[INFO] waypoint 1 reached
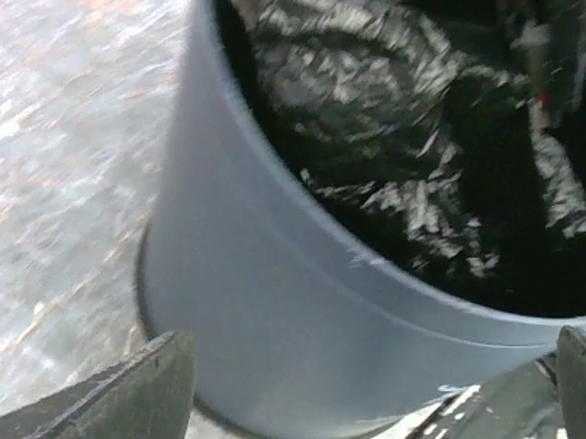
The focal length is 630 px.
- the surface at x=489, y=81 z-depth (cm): 19.7
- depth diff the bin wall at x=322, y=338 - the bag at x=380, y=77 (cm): 4.2
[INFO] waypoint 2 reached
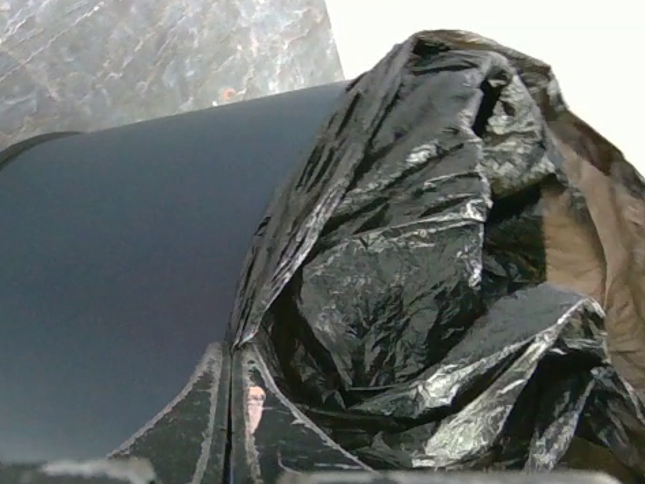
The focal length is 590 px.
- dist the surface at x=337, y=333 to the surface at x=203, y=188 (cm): 10.3
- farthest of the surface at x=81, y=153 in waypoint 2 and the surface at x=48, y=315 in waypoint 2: surface at x=81, y=153 in waypoint 2
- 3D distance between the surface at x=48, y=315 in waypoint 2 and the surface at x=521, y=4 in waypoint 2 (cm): 62.3
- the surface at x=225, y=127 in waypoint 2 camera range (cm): 25.8
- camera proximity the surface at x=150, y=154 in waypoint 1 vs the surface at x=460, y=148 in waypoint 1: surface at x=460, y=148 in waypoint 1
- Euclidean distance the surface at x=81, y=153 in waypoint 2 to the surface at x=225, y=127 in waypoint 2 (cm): 8.6
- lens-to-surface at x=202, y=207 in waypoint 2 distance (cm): 23.3
